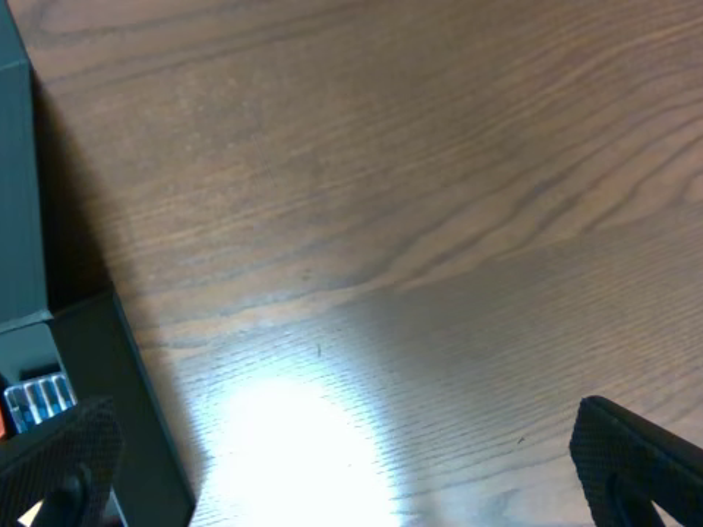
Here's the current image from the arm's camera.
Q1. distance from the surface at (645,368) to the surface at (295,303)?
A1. About 273 mm, straight-line.

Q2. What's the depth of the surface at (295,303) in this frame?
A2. The surface at (295,303) sits about 348 mm away.

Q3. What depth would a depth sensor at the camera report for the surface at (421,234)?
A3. That's 344 mm.

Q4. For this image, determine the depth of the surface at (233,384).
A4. I'd estimate 354 mm.

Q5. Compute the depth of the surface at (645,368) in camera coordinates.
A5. Its depth is about 368 mm.

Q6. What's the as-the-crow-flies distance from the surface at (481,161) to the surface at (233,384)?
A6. Around 243 mm.

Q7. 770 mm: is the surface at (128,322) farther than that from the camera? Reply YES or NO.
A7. NO

